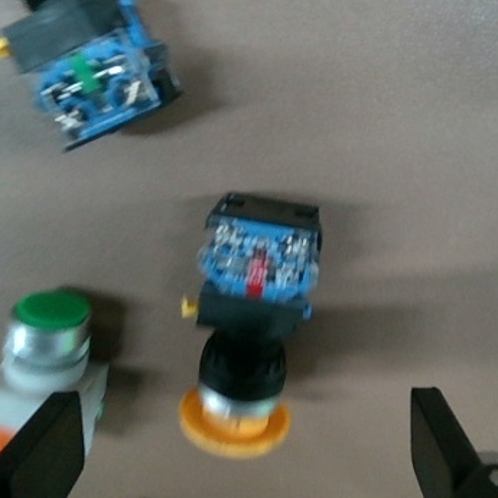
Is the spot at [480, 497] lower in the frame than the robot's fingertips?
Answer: Yes.
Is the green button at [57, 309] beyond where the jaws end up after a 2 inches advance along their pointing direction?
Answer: No.
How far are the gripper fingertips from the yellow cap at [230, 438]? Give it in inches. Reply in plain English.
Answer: The gap between the jaw tips and the yellow cap at [230, 438] is about 1.1 inches.
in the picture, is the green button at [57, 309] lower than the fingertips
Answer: No.
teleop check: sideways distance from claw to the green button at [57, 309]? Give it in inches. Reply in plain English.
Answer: The lateral shift required before the jaws line up with the green button at [57, 309] is 2.7 inches left.
